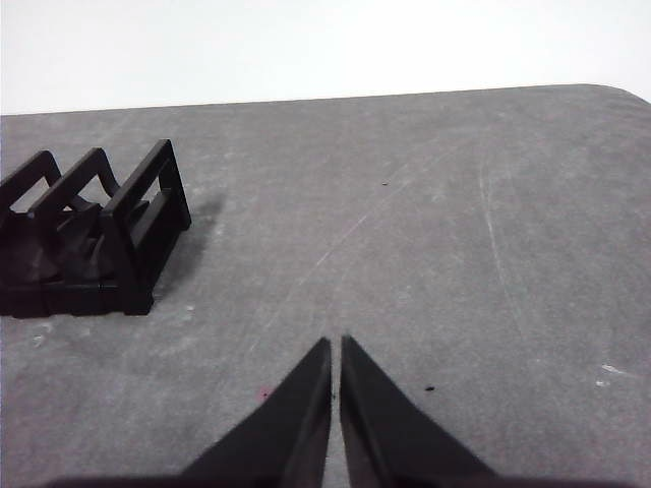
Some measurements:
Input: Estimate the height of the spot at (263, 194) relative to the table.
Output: 0.0 centimeters
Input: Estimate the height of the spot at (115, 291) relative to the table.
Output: 1.7 centimeters
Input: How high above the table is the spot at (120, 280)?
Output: 2.7 centimeters
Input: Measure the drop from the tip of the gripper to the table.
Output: 11.5 centimeters
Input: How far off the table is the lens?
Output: 20.8 centimeters
